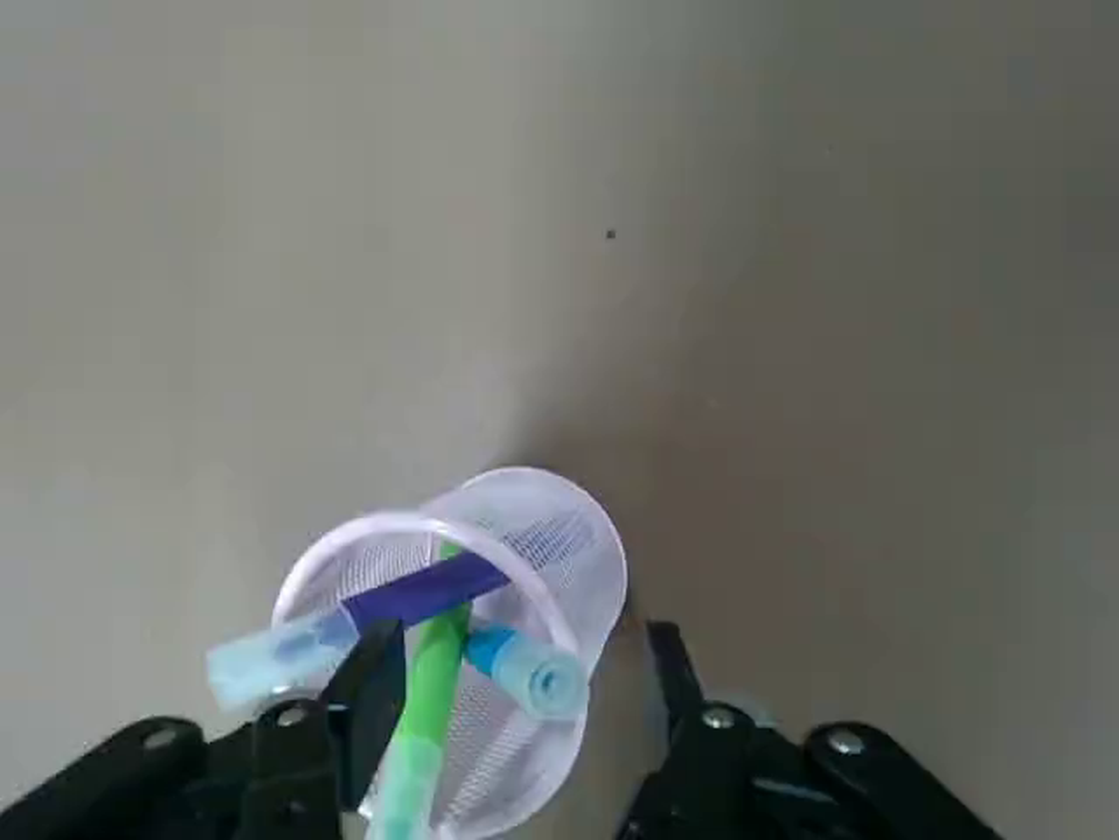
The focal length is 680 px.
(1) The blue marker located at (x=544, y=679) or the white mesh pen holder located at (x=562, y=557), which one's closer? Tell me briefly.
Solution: The blue marker sits closer.
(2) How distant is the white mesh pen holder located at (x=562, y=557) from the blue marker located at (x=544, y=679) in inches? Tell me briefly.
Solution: roughly 1.7 inches
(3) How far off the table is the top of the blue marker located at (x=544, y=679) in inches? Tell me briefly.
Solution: Its top is 4.3 inches up.
